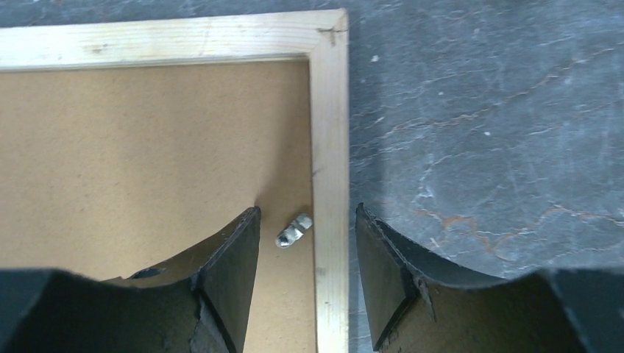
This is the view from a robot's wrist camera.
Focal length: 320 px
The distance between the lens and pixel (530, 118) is 0.144 meters.
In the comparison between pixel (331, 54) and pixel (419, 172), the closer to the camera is pixel (331, 54).
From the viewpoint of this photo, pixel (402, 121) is 0.148 meters away.
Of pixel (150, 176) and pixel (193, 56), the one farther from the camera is pixel (150, 176).
